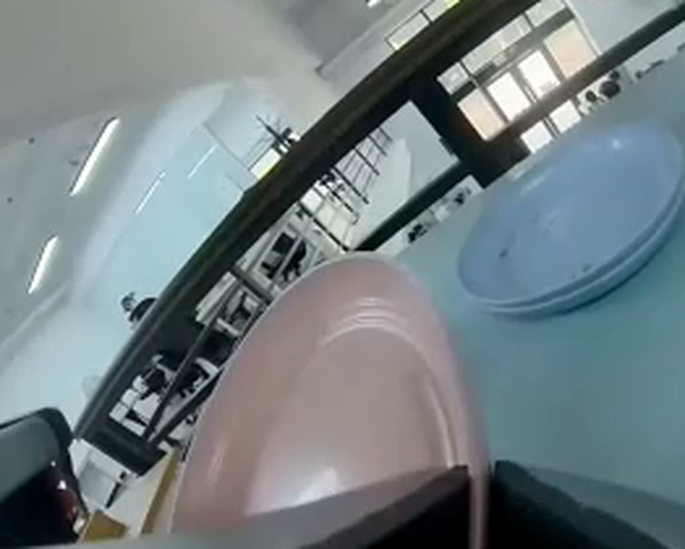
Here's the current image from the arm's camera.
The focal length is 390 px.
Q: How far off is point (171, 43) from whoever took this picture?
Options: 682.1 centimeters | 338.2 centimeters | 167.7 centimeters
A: 338.2 centimeters
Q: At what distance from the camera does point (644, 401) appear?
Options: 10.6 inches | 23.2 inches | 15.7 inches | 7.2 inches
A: 7.2 inches
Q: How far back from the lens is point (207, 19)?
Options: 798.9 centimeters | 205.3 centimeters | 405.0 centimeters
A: 405.0 centimeters
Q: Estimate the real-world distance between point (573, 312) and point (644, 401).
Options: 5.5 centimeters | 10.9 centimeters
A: 10.9 centimeters
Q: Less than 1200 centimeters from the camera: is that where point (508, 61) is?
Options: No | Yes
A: Yes
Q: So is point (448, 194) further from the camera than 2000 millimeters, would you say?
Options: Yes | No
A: No
